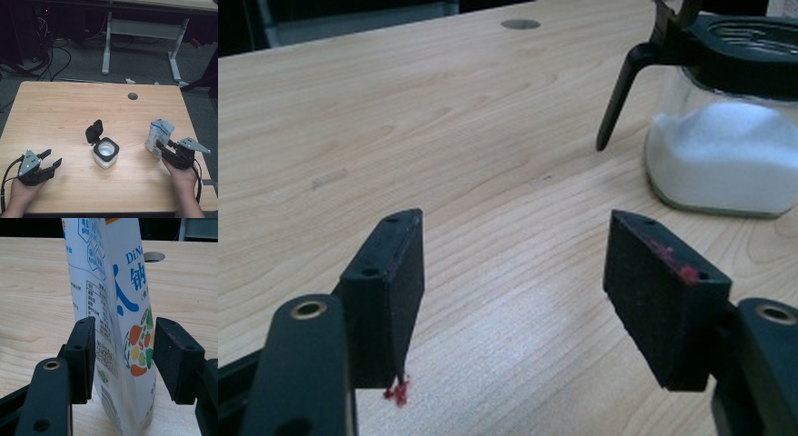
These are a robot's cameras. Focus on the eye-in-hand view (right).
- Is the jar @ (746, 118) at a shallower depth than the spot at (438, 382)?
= no
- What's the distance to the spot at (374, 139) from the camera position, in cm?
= 26.6
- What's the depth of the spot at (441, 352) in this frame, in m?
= 0.148
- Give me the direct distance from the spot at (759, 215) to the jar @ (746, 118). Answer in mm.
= 57
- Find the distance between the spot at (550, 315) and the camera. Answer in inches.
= 6.5
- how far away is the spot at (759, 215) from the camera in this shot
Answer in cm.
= 21.8
